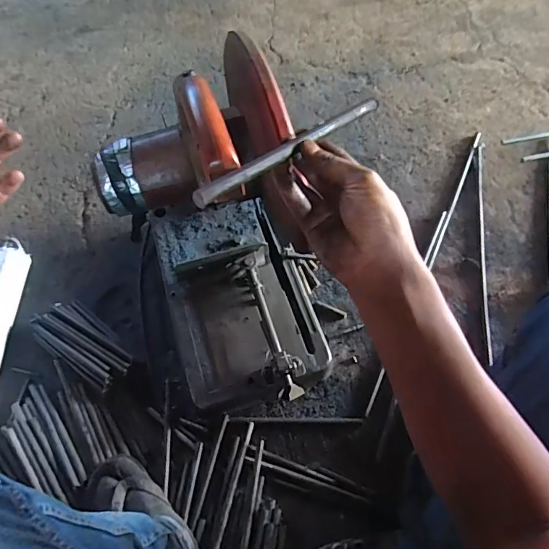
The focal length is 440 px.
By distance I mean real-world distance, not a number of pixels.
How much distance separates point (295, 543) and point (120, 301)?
0.555 metres

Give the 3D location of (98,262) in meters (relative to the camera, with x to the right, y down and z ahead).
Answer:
(-0.382, -0.026, 0.945)

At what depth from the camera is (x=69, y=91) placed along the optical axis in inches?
47.16

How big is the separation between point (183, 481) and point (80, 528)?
30.9cm

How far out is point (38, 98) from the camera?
1.190 m

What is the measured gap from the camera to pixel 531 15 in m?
1.373

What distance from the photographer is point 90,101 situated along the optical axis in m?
1.181

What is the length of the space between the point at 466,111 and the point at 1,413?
1258mm

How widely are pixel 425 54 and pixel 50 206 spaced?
110.7 cm

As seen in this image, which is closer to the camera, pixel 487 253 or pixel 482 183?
pixel 487 253

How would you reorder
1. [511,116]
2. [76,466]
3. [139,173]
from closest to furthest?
[139,173], [76,466], [511,116]

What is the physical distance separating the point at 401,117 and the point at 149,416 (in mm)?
939

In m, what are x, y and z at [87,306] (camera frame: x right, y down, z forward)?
(-0.380, 0.064, 0.889)

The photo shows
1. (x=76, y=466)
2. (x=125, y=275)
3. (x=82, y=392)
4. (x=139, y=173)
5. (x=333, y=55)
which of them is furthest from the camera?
(x=333, y=55)

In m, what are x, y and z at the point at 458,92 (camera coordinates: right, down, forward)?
(0.498, -0.494, 1.182)

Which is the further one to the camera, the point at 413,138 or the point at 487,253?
the point at 413,138

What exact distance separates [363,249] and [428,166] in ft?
2.729

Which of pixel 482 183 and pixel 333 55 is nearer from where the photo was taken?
pixel 482 183

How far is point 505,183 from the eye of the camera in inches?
40.56

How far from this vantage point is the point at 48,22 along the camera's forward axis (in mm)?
1339

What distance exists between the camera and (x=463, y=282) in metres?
0.898

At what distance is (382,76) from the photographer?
122.2 centimetres

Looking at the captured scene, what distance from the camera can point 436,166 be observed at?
41.35 inches
